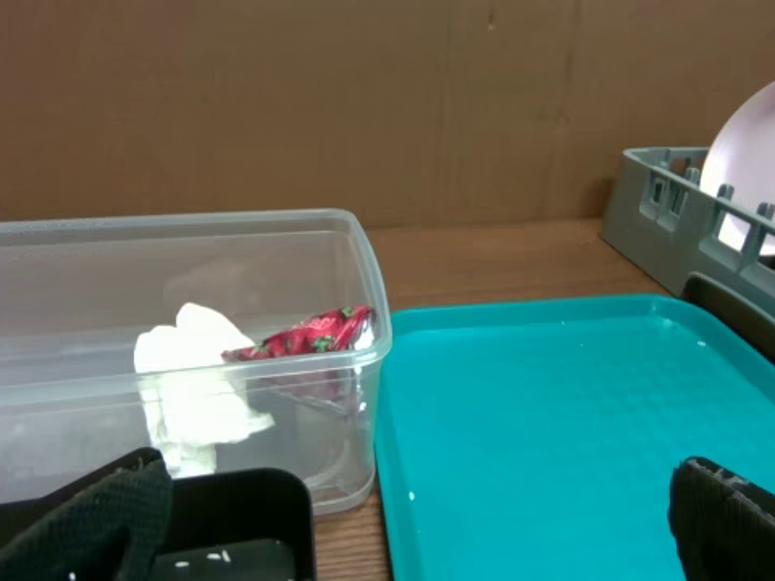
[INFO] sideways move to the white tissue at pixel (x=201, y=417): Left 10.0 centimeters.
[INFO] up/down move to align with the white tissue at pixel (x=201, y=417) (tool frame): Down 8.3 centimeters.
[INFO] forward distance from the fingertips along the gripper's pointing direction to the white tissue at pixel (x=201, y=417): 11.7 centimeters.
